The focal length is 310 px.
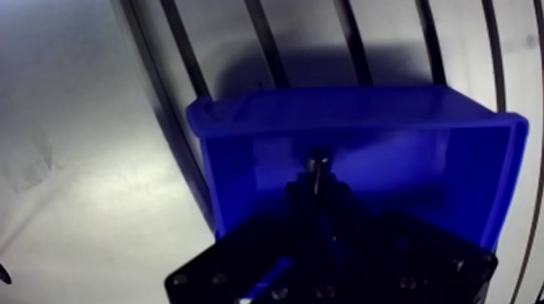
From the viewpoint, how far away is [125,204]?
8.95 inches

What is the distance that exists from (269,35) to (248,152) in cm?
7.6

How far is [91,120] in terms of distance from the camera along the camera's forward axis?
0.200 metres

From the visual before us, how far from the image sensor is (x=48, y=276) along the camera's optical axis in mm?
296

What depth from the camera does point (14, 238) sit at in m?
0.278

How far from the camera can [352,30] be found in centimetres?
17.2

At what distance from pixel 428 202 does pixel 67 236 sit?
0.320m

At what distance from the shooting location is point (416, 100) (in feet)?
0.476

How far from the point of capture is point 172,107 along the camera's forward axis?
201mm

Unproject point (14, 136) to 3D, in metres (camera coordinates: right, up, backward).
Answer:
(-0.222, 0.017, -0.215)

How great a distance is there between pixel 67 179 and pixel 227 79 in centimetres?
16.1

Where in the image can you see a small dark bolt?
(318,166)

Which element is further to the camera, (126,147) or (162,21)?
(126,147)

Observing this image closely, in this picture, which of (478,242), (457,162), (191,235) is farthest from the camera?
(191,235)

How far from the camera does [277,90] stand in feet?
0.598

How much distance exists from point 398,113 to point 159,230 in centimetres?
19.5

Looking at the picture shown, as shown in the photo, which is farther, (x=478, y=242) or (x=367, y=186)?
(x=367, y=186)

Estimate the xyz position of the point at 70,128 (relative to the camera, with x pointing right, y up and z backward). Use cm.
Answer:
(-14.4, 2.1, -20.5)
